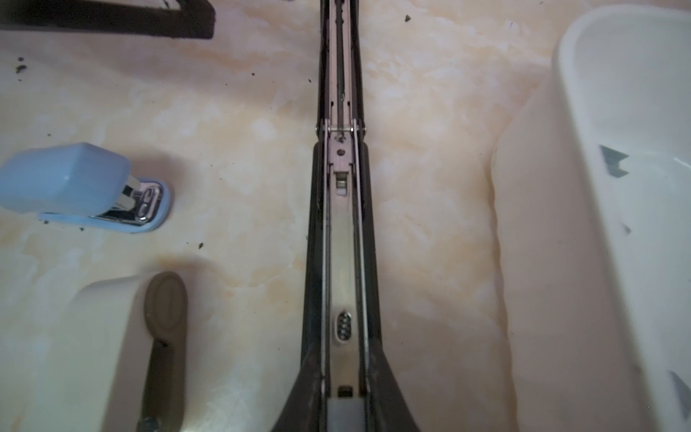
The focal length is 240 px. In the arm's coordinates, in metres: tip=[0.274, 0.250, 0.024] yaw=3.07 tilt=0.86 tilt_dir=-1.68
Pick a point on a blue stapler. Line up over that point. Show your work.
Blue stapler: at (73, 182)
Spot straight below the gripper: (340, 354)
Error right in the picture ≈ -0.100 m
Error up in the picture ≈ 0.057 m
Picture right, in the arm's axes = (cos(yaw), sin(yaw)) = (cos(3.07), sin(3.07)) = (-0.997, 0.072)
Picture up, in the arm's axes = (-sin(yaw), cos(yaw)) = (-0.072, -0.997)
Move = error right * picture right + error up * picture up = -0.100 * (-0.997, 0.072) + 0.057 * (-0.072, -0.997) = (0.096, -0.064) m
New position = tip + move = (0.274, 0.250) + (0.096, -0.064) = (0.370, 0.186) m
Distance to move = sqrt(0.096^2 + (-0.064)^2) = 0.115 m
Lined up before the move (within 0.02 m)? 0.115 >= 0.02, so no
